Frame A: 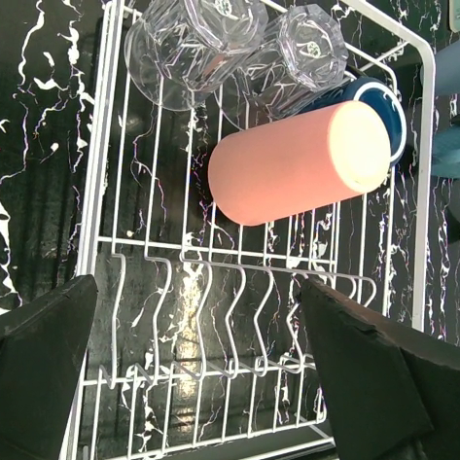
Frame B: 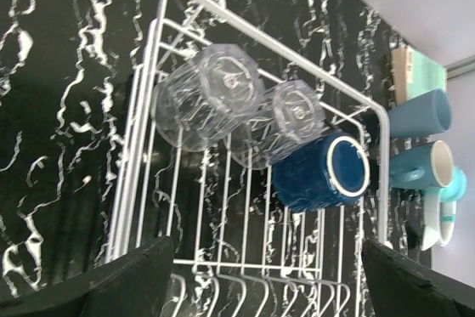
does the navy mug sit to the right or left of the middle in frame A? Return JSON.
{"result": "right"}
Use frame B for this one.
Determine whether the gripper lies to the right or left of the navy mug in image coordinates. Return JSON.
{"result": "left"}
